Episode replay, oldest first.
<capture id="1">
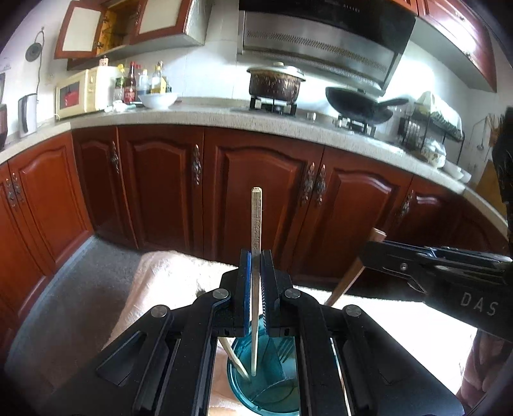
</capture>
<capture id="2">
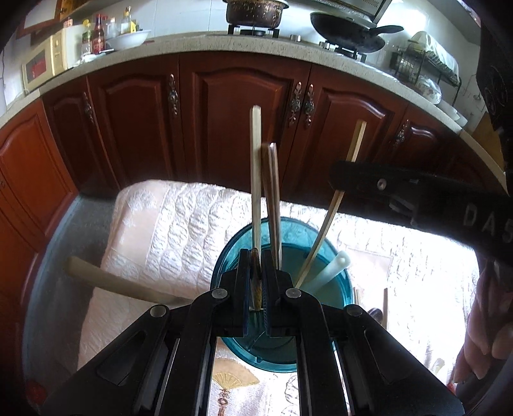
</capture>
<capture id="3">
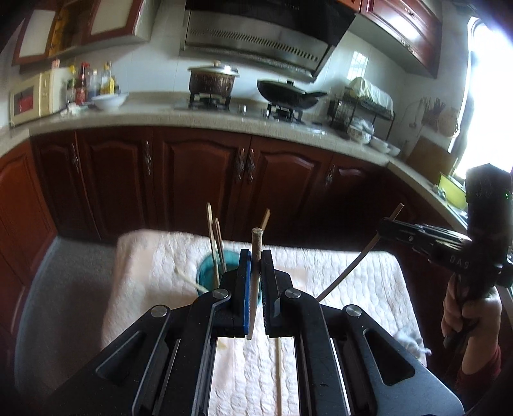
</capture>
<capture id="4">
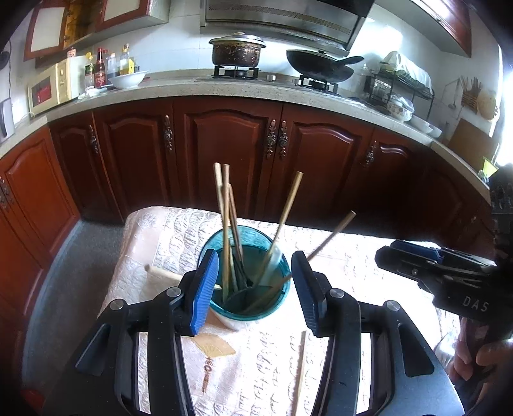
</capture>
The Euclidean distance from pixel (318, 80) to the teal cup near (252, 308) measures 92.6 cm.
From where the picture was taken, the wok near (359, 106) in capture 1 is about 62.3 cm away.
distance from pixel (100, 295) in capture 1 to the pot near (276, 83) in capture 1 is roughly 127.6 cm
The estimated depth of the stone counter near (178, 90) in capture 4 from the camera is 54.8 cm.
